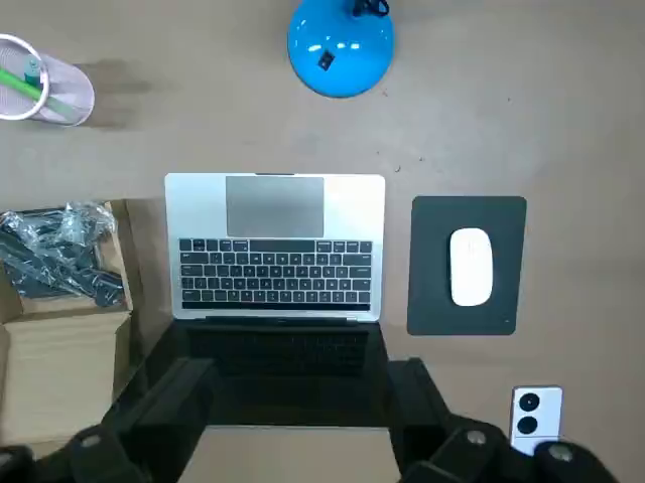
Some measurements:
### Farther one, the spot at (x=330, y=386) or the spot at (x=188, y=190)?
spot at (x=188, y=190)

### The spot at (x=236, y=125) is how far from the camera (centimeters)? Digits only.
53.2

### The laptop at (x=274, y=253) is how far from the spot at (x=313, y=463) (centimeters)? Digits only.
35.0

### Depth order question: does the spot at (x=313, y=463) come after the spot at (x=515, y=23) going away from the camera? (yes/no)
yes

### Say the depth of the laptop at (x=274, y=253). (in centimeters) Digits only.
55.8

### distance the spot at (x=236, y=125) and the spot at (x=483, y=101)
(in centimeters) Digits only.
33.8

